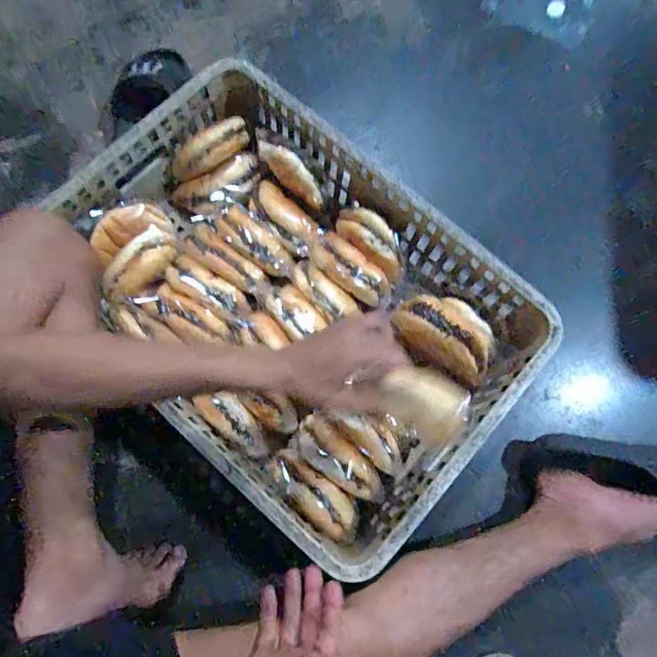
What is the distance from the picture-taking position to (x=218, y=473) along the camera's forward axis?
536 mm

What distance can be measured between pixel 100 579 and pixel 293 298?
0.393 m

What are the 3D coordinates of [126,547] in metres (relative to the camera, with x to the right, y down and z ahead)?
(-0.214, 0.233, 0.491)

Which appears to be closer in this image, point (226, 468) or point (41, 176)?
point (226, 468)

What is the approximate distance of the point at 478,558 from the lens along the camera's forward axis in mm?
554

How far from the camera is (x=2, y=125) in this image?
1.800 ft

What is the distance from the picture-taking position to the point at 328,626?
36.8 cm

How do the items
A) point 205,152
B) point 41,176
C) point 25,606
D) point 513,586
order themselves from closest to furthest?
point 25,606 → point 513,586 → point 41,176 → point 205,152

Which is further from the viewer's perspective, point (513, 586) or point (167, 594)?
point (513, 586)

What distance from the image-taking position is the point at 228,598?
1.597 feet

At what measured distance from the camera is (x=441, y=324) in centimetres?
65.1

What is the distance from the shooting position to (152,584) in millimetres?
484

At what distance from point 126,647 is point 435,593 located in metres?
0.319

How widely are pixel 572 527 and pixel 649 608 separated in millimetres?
202

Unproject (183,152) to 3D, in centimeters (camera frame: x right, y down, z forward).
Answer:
(-21.8, -26.3, 69.2)

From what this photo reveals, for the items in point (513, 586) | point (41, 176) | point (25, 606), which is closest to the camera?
point (25, 606)

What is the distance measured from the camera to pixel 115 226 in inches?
27.31

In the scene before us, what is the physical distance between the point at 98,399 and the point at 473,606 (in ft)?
1.495

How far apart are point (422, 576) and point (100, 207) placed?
667 mm

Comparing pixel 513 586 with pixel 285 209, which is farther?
pixel 285 209

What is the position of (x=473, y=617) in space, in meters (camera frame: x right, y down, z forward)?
(0.164, 0.325, 0.520)

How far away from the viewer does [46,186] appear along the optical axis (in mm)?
622

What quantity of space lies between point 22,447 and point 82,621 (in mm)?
181
